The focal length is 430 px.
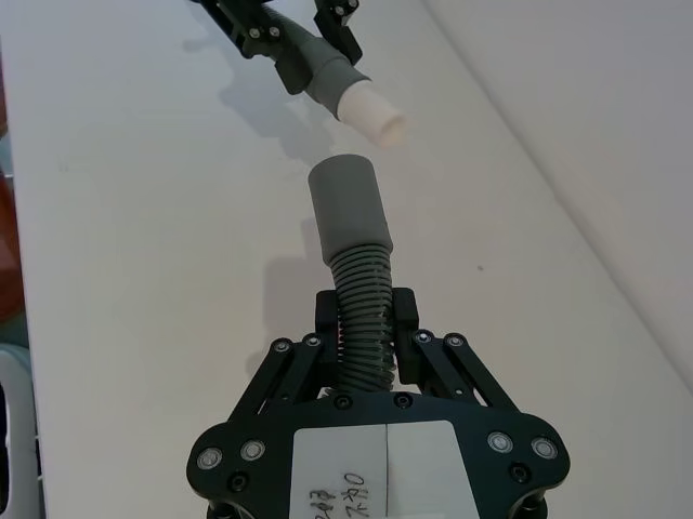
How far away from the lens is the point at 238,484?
0.10 metres

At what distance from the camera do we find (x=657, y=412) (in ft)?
1.21

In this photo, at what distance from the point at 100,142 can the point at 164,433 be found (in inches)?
9.17

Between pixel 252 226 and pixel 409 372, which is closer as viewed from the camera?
pixel 409 372

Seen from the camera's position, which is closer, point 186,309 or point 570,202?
point 186,309

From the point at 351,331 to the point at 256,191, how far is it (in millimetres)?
223

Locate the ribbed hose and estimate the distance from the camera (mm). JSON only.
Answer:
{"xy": [364, 314], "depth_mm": 163}

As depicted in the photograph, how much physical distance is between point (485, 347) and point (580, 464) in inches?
4.28

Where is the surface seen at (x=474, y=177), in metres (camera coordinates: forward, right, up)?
(0.445, 0.132, 0.086)

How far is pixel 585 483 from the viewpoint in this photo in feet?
1.02

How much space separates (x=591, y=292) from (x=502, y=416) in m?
0.36

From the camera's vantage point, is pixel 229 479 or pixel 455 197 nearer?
pixel 229 479

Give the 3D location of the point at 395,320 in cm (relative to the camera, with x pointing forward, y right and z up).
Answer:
(16.0, 1.8, -2.3)

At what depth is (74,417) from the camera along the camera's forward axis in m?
0.24

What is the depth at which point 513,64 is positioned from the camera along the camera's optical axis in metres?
0.49

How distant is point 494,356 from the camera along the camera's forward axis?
0.35m

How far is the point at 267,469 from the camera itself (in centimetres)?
10.0

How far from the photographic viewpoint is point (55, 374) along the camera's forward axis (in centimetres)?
24.8
